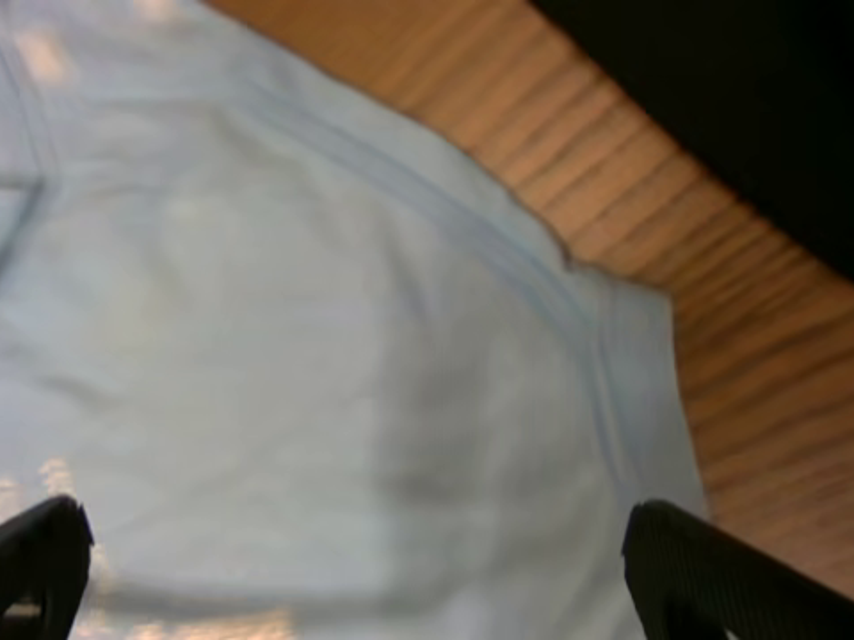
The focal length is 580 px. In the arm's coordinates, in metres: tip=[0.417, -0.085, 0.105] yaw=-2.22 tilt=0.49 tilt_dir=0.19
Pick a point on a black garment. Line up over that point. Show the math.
Black garment: at (781, 82)
Where the gripper would land: (474, 389)
Error right in the image: about 0.077 m
Error up in the image: about 0.089 m
Image right, in the arm's axes = (cos(yaw), sin(yaw)) = (cos(-2.22), sin(-2.22)) = (-0.605, -0.797)
Image up, in the arm's axes = (-sin(yaw), cos(yaw)) = (0.797, -0.605)
Move = error right * image right + error up * image up = 0.077 * (-0.605, -0.797) + 0.089 * (0.797, -0.605) = (0.024, -0.115) m
Target = tip + move = (0.417, -0.085) + (0.024, -0.115) = (0.441, -0.200) m
Distance to move = sqrt(0.024^2 + (-0.115)^2) = 0.117 m
Lined up already (within 0.02 m)? 0.117 >= 0.02, so no
